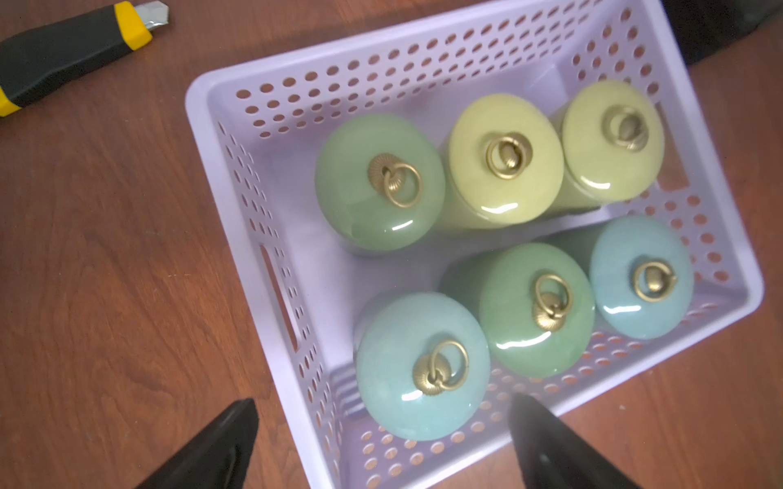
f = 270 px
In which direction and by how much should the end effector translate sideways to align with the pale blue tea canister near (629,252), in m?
0.159 m right

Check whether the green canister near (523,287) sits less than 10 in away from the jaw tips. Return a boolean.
True

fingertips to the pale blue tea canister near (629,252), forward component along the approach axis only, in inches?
Approx. 3.8 in

